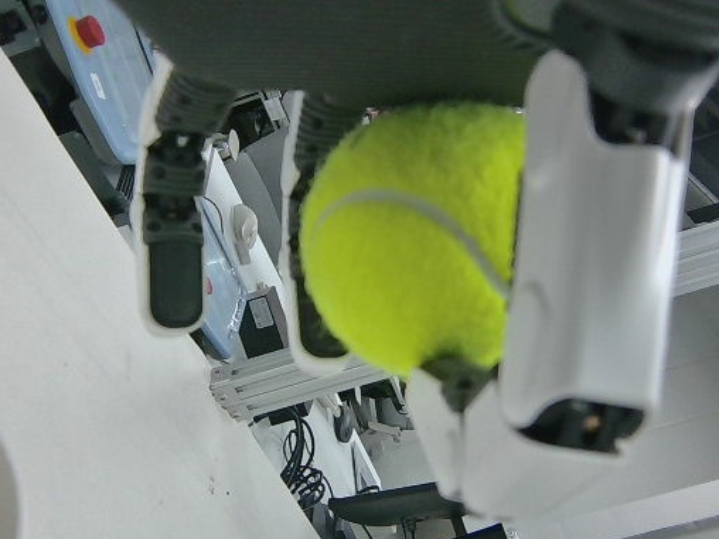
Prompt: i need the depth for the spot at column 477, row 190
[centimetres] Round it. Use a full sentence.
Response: The estimated depth of the spot at column 477, row 190 from the camera is 10cm.

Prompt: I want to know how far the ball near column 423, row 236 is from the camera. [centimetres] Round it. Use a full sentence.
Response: The estimated depth of the ball near column 423, row 236 from the camera is 10cm.

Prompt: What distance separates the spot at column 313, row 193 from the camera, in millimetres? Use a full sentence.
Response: The range from the camera to the spot at column 313, row 193 is 115mm.

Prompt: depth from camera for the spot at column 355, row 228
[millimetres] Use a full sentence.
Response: Measured from the camera, the spot at column 355, row 228 is 104mm away.

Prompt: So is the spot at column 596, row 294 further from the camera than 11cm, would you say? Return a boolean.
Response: False

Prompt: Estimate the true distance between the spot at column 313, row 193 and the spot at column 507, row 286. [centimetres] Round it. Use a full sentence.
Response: In the real scene, the spot at column 313, row 193 and the spot at column 507, row 286 are separated by 4cm, point to point.

